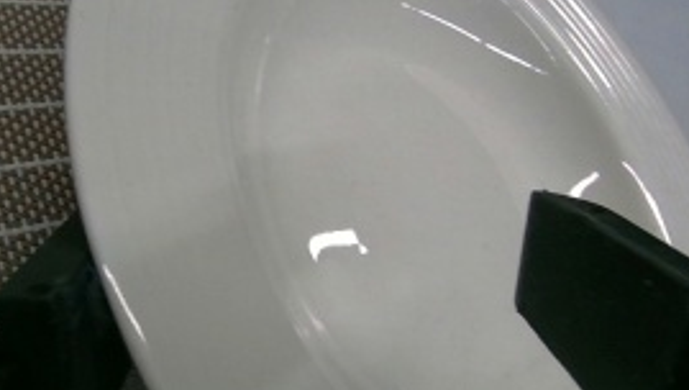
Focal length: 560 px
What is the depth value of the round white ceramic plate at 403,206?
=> 156 mm
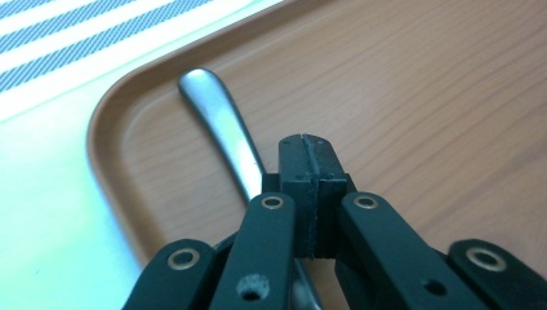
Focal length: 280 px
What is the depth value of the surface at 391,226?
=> 63 mm
